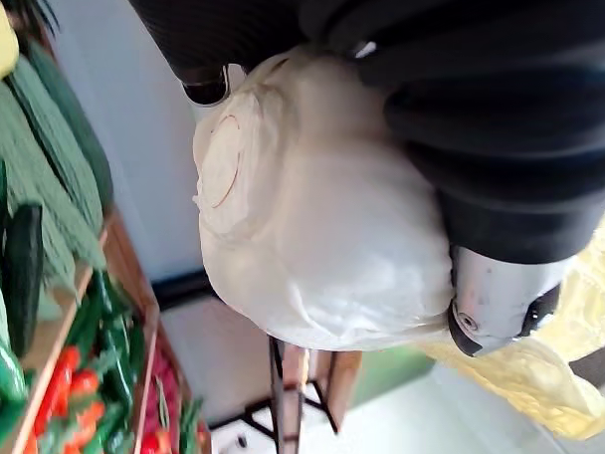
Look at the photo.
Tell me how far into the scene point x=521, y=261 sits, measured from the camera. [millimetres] The depth is 70 mm.
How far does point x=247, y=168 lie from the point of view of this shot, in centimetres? Looks like 8.5 cm.
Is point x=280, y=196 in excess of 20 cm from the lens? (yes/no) no
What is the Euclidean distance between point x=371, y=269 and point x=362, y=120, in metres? ~0.038 m
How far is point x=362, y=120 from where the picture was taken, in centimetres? I'd estimate 7.5 cm.
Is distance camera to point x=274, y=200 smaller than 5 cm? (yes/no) no
